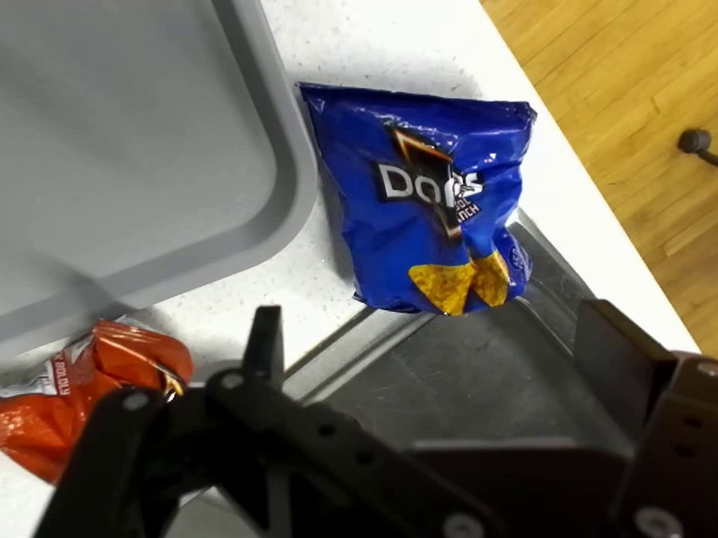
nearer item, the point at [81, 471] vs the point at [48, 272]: the point at [81, 471]
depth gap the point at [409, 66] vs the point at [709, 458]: 197 mm
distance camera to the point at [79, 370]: 298 mm
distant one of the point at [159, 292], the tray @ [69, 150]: the point at [159, 292]
